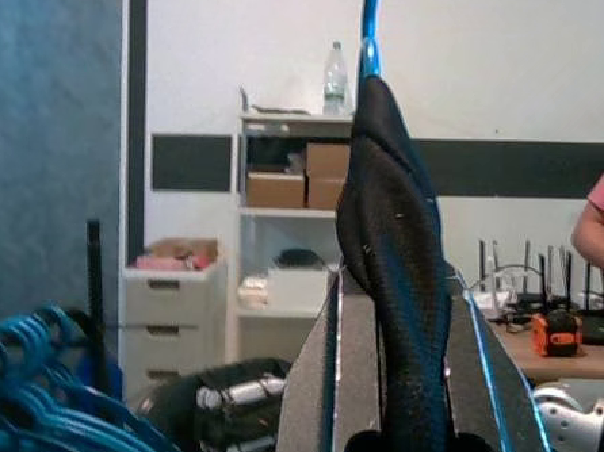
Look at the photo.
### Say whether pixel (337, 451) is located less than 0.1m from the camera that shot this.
yes

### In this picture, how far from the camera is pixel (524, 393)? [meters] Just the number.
0.069

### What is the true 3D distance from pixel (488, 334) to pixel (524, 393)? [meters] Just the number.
0.010

